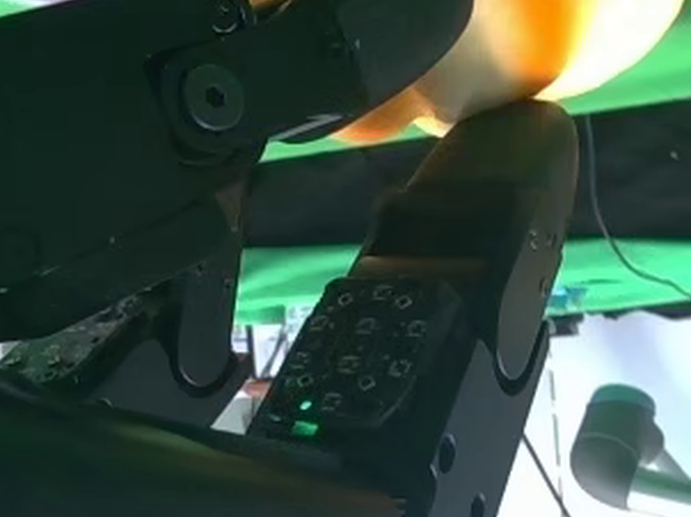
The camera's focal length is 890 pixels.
<question>Is point (330, 191) or is point (559, 351) the farther one from the camera?
A. point (559, 351)
B. point (330, 191)</question>
<answer>A. point (559, 351)</answer>
<question>Depth comparison between point (632, 341) and point (584, 250): which is farther?
A. point (584, 250)
B. point (632, 341)</question>
<answer>B. point (632, 341)</answer>
<question>Checking: how far is point (525, 490) from my camera right now?
A. 1.9 m
B. 0.9 m
C. 0.5 m</question>
<answer>A. 1.9 m</answer>
<question>Distance of point (671, 108) from the lens?
A. 0.2 m
B. 0.4 m
C. 0.1 m
D. 0.8 m</question>
<answer>D. 0.8 m</answer>
<question>How far into the scene is point (671, 385), counting from the camera?
A. 1.8 m
B. 0.9 m
C. 3.4 m</question>
<answer>A. 1.8 m</answer>
